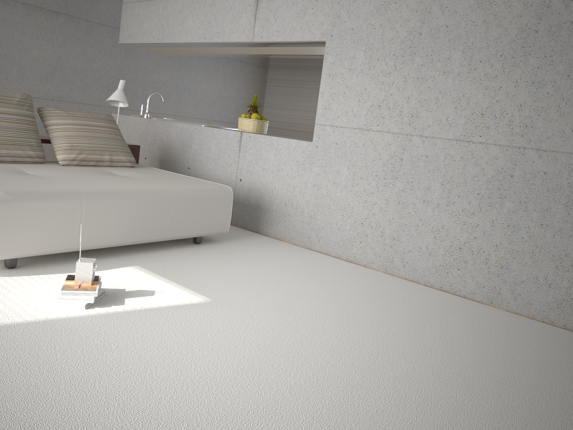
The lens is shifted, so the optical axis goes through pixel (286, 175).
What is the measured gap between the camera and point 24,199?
10.0ft

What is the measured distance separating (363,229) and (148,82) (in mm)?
5298

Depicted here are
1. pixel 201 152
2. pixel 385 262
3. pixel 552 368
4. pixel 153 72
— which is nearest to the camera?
pixel 552 368

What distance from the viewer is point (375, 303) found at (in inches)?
133

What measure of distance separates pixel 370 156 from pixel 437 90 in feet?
2.60

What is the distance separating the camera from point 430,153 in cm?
398

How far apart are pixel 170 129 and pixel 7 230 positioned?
3175 millimetres

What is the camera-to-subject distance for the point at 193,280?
3372 millimetres

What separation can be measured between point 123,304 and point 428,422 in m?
1.73

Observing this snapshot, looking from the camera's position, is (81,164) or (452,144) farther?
(81,164)

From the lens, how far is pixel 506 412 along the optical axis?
216 cm

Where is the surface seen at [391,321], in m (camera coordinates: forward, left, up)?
(3.09, -0.66, -0.91)

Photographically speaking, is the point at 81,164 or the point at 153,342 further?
the point at 81,164

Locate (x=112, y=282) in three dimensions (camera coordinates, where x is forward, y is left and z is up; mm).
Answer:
(3139, 1103, -679)

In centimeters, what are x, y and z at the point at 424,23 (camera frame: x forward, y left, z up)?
(402, -112, 124)

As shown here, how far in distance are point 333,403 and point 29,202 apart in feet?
7.26

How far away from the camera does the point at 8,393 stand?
183cm

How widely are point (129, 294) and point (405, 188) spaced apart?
7.63 feet

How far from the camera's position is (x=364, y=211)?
172 inches

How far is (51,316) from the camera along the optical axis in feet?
8.33

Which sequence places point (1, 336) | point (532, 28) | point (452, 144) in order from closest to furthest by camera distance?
1. point (1, 336)
2. point (532, 28)
3. point (452, 144)

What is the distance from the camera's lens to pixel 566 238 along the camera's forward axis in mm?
3378

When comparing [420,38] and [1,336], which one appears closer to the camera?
[1,336]
